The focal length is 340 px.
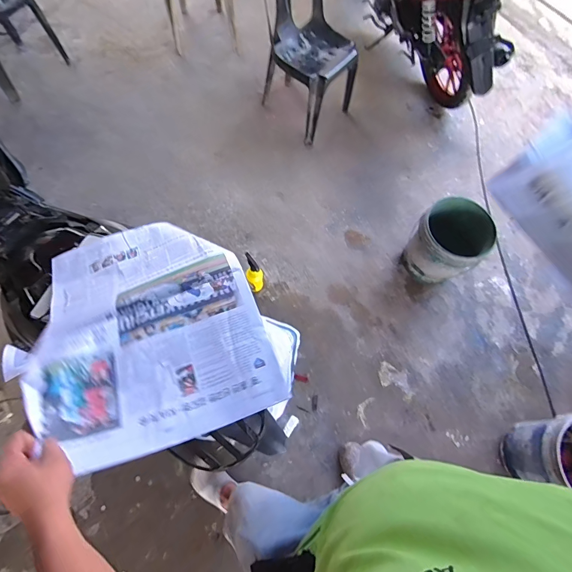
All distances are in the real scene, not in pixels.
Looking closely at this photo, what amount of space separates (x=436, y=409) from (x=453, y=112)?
2028 mm

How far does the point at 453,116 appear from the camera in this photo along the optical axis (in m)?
2.38

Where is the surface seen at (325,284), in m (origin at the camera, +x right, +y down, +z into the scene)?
(0.193, -0.005, 1.675)

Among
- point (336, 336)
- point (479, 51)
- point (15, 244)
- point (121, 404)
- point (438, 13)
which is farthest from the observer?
point (438, 13)

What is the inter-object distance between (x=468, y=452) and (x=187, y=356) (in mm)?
1389

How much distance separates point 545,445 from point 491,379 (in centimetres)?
41.6

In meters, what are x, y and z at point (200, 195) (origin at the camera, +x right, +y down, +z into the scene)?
(-0.464, -0.492, 1.849)

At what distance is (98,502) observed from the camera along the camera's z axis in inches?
50.61

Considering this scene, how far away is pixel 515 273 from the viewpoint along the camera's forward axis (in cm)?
180.2

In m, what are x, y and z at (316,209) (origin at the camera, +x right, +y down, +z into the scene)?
(0.166, -0.418, 1.874)

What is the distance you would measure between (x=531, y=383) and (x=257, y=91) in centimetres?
230.2

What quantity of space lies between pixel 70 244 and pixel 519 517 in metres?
1.00

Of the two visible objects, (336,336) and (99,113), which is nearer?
(336,336)

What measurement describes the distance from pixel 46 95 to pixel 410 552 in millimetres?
2813

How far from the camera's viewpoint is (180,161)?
1959 millimetres

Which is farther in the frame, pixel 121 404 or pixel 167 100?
pixel 167 100

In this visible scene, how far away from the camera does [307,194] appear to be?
190.2 cm

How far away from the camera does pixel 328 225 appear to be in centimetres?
183.5

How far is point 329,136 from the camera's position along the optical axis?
2097mm

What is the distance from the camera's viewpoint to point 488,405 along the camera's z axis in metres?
1.54

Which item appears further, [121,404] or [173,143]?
[173,143]

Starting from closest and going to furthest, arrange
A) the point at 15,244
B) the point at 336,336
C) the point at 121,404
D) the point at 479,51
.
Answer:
the point at 121,404 → the point at 15,244 → the point at 336,336 → the point at 479,51

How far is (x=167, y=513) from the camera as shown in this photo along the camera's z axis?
4.282 ft
